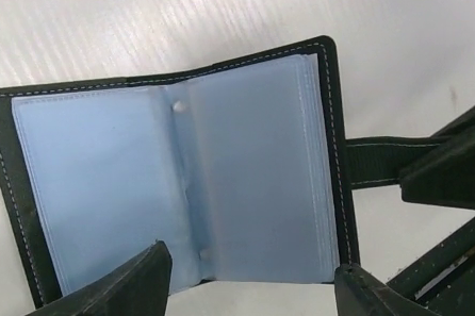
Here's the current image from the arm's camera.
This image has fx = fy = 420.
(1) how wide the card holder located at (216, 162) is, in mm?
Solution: I'd say 100 mm.
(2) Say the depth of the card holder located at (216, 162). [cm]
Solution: Somewhere near 19.2 cm.
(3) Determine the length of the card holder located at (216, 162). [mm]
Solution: close to 140 mm
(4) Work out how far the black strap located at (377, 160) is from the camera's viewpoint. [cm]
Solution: I'd say 16.3 cm.
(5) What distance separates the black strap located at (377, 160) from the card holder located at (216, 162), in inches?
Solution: Approximately 2.8 in.
